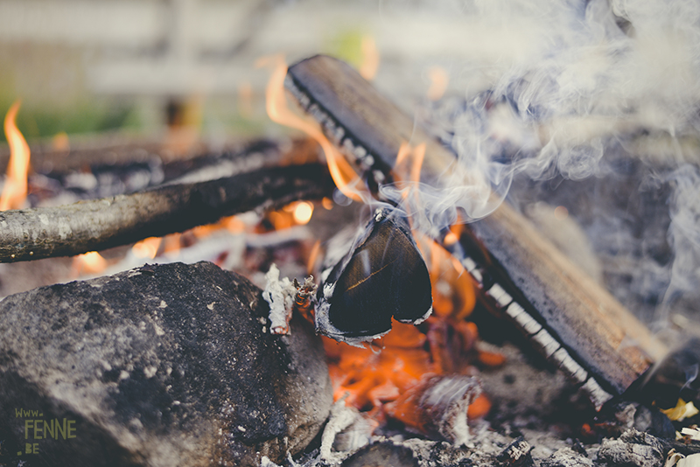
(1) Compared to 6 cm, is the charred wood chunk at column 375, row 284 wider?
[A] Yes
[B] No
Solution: [A]
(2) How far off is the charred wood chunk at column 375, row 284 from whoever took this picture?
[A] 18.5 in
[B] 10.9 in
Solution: [B]
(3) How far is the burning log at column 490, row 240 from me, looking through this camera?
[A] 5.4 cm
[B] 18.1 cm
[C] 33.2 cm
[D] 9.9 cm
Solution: [C]
